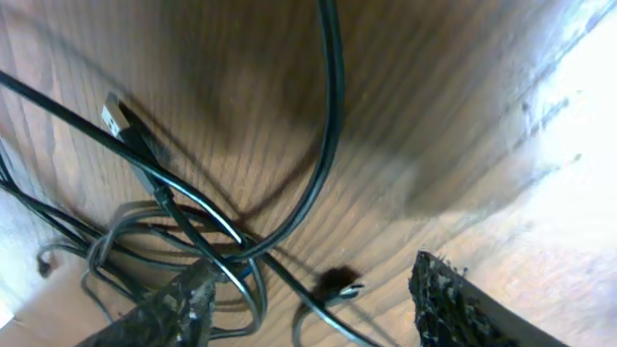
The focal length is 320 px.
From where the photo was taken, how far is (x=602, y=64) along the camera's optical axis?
6.5 cm

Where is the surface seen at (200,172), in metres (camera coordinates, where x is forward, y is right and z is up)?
(0.136, -0.046, 0.001)

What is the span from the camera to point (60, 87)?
0.455 ft

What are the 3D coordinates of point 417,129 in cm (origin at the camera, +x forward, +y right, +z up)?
(8.8, 3.0, 1.2)

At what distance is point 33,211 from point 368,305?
243 mm

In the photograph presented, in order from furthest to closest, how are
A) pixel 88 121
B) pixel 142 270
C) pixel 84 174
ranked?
pixel 142 270
pixel 84 174
pixel 88 121

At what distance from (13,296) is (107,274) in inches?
19.06

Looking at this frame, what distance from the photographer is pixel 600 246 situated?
0.290ft

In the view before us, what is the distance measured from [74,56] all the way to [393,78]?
122 mm

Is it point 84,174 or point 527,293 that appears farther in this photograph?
point 84,174

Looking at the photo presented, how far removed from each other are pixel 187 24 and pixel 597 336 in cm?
16.6

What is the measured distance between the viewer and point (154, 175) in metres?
0.132

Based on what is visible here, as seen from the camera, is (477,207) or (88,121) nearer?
(477,207)

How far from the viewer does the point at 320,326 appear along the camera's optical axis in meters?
0.180

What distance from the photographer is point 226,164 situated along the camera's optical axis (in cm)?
12.8

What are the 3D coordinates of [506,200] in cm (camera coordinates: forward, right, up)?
(9.1, 5.6, -0.8)

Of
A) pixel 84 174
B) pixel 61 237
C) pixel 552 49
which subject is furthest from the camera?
pixel 61 237

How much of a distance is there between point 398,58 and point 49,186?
0.235 meters

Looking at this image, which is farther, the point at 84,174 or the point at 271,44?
the point at 84,174

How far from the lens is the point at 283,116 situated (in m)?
0.103

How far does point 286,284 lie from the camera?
16.6 centimetres

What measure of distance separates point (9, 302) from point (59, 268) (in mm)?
475

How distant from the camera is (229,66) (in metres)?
0.099
